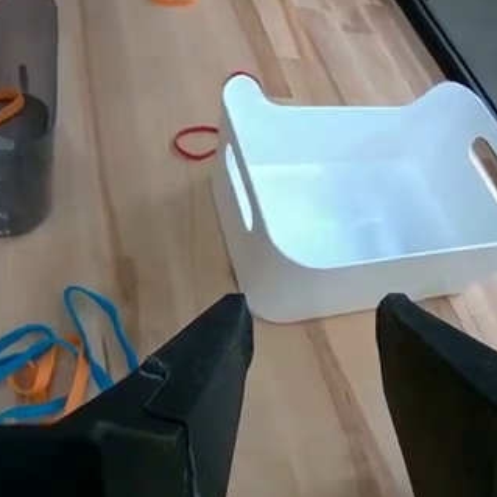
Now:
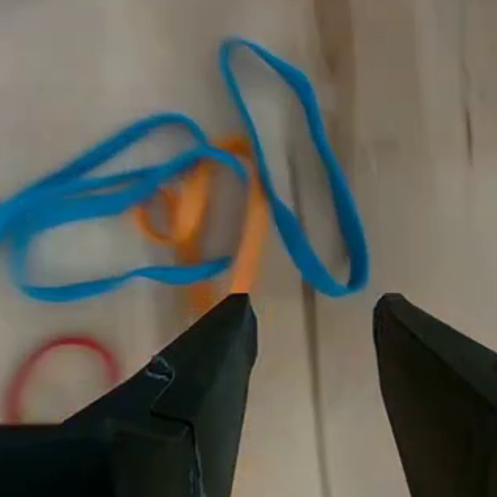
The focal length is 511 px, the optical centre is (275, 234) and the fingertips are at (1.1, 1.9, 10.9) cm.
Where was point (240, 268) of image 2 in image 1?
[70, 403]
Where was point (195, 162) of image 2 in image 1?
[49, 347]
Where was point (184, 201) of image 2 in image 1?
[40, 370]
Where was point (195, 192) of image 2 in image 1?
[47, 365]
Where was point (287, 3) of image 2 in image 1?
[100, 269]
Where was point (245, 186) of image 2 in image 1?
[76, 359]
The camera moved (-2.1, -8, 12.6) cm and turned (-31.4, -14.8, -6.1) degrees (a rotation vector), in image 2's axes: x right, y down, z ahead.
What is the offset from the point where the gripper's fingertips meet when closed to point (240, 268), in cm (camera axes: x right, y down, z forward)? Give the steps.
In image 1: (70, 403)
Lens distortion: small
Without the rotation = (70, 403) rotated by (31.4, 14.8, 6.1) degrees = (216, 98)
Disparity in y = 98 - 268 = -170 px
Pixels from centre = 98 - 234 = -136 px
Depth = (focal length * move down - pixels from centre * move ahead) / disparity = (511 * (-8) - (-136) * 12.6) / (-170) = (-4088 - (-1713.6)) / (-170) = -2374.4 / (-170) = 14.0 cm
Right of the camera = (x - centre x) * depth / focal length = (240 - 275) * 14.0 / 511 = -1.0 cm
Down from the camera = (y - centre y) * depth / focal length = (268 - 234) * 14.0 / 511 = 0.9 cm
Offset = (right, down, depth) - fingertips = (-1.0, 0.9, 14.0) - (1.1, 1.9, 10.9) = (-2.1, -1.0, 3.1) cm
If I closed now, would that point be between the fingertips? no
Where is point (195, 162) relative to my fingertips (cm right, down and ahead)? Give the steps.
In image 1: (49, 347)
Lens distortion: small
Without the rotation = (49, 347) rotated by (31.4, 14.8, 6.1) degrees = (195, 42)
Disparity in y = 42 - 162 = -120 px
Pixels from centre = 42 - 234 = -192 px
Depth = (focal length * move down - pixels from centre * move ahead) / disparity = (511 * (-8) - (-192) * 12.6) / (-120) = (-4088 - (-2419.2)) / (-120) = -1668.8 / (-120) = 13.9 cm
Right of the camera = (x - centre x) * depth / focal length = (195 - 275) * 13.9 / 511 = -2.2 cm
Down from the camera = (y - centre y) * depth / focal length = (162 - 234) * 13.9 / 511 = -2.0 cm
Offset = (right, down, depth) - fingertips = (-2.2, -2.0, 13.9) - (1.1, 1.9, 10.9) = (-3.3, -3.9, 3.0) cm
If I closed now, would that point be between the fingertips? no
